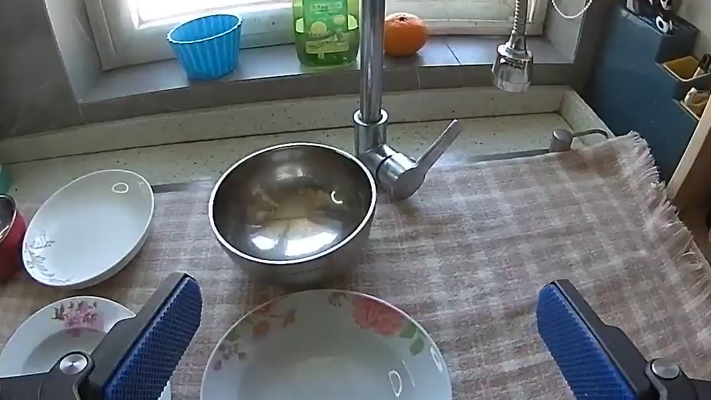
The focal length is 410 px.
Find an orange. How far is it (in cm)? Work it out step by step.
Pixel: (403, 30)
Edge pixels: (405, 12), (405, 56)
Apparent size = 56 - 12 = 44 px
Physical size ~ 6.5 cm
Distance from the camera = focal length * physical size / apparent size = 410 * 6.5 / 44 = 60.6 cm
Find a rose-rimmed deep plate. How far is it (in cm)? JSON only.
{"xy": [325, 393], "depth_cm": 27.9}
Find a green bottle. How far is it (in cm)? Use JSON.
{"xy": [325, 33], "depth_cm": 53.6}
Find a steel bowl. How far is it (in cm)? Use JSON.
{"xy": [292, 212], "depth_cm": 37.3}
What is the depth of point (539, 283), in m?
0.355
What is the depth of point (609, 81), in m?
0.551
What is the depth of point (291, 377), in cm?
28.4
